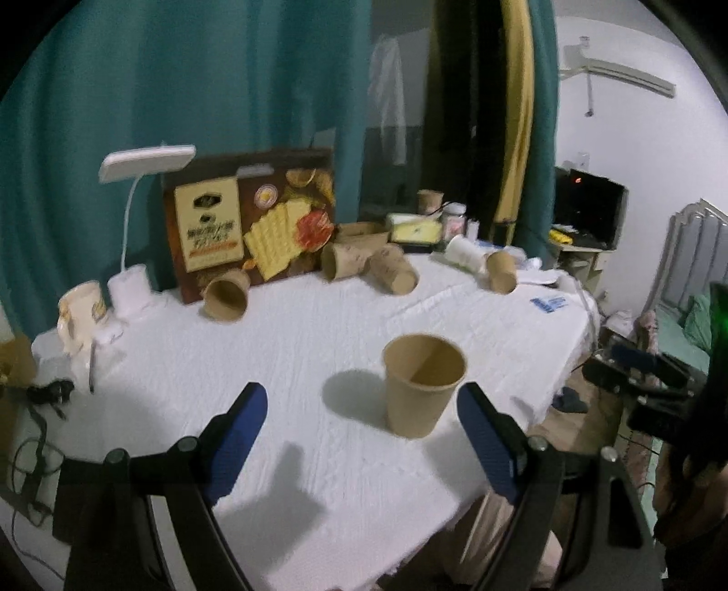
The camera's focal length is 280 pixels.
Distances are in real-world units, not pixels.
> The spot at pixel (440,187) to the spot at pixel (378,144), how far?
0.452 m
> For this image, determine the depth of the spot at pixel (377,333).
0.405 m
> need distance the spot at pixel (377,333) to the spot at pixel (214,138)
0.499 m
